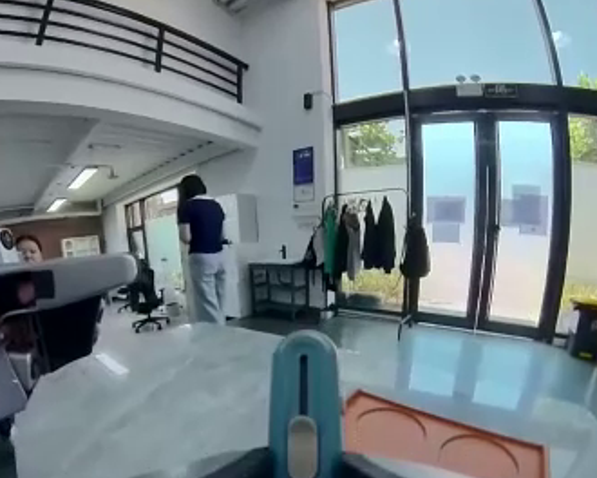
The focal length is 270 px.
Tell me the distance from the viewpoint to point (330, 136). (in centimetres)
338.2 cm
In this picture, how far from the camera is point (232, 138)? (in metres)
3.510 m
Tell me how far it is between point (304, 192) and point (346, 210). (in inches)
25.9 in
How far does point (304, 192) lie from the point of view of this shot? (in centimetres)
340.8 cm
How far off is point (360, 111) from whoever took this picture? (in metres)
3.264 m
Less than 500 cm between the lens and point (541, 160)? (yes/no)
Yes
